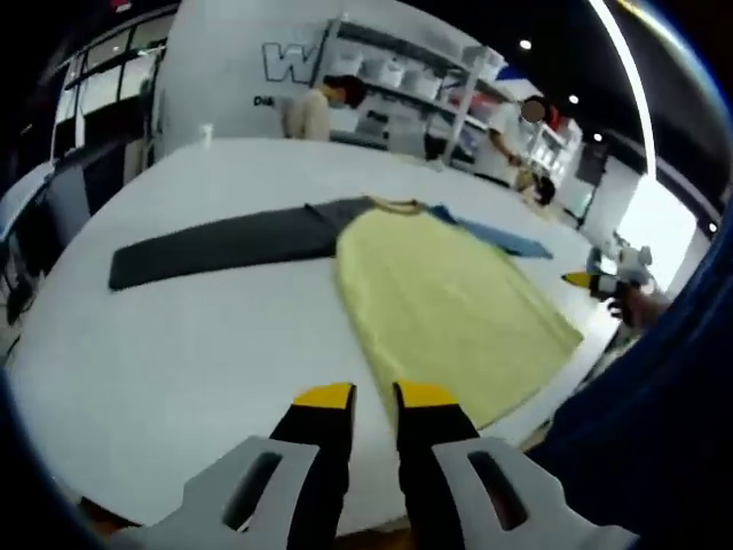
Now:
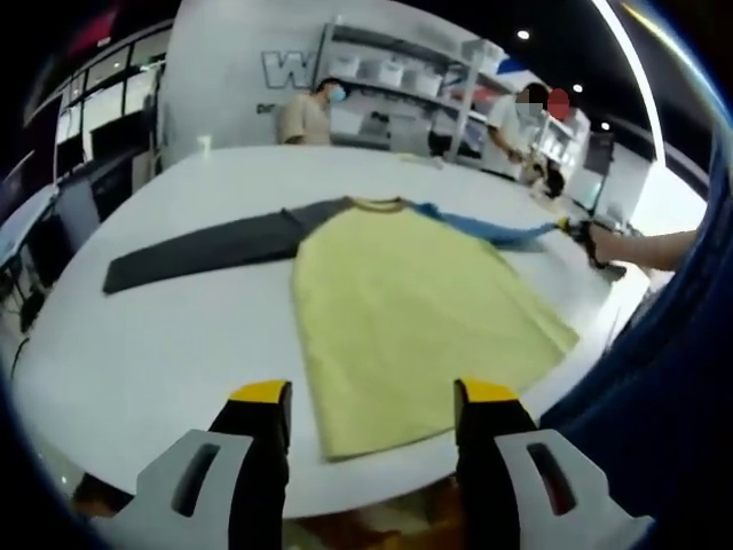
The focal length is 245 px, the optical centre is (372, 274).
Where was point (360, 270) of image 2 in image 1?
[397, 272]
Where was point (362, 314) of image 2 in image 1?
[409, 315]
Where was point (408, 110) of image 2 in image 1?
[405, 111]
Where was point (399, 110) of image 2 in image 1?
[396, 111]
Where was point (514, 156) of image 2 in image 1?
[514, 162]
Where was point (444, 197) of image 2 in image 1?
[452, 202]
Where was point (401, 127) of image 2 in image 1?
[398, 128]
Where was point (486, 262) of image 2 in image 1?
[501, 267]
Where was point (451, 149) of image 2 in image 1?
[446, 152]
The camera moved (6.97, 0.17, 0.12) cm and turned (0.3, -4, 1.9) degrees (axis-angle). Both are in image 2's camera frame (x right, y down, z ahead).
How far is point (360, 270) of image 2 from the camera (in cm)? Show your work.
In image 1: (397, 272)
Lens distortion: small
Corrected for the turn = (397, 272) rotated by (-0.3, 4, -1.9) degrees = (414, 272)
Disparity in x = 414 - 360 = 54 px
Pixels from centre = 414 - 372 = 42 px
Depth = (focal length × move right - pixels from centre × move ahead) / disparity = (245 × 6.97 - 42 × 0.12) / 54 = (1707.65 - 5.04) / 54 = 1702.61 / 54 = 31.5 cm
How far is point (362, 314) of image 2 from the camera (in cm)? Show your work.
In image 1: (409, 315)
Lens distortion: small
Corrected for the turn = (409, 315) rotated by (-0.3, 4, -1.9) degrees = (428, 315)
Disparity in x = 428 - 362 = 66 px
Pixels from centre = 428 - 372 = 56 px
Depth = (focal length × move right - pixels from centre × move ahead) / disparity = (245 × 6.97 - 56 × 0.12) / 66 = (1707.65 - 6.72) / 66 = 1700.93 / 66 = 25.8 cm
